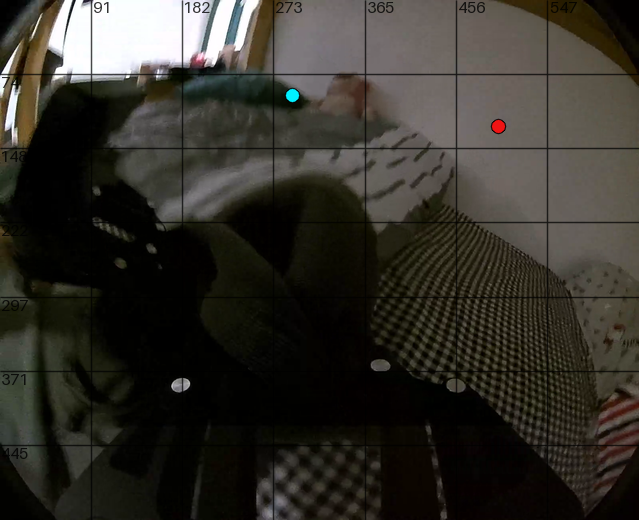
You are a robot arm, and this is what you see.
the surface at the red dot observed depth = 55.9 cm
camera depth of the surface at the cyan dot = 72.5 cm
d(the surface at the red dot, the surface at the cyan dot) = 72.3 cm
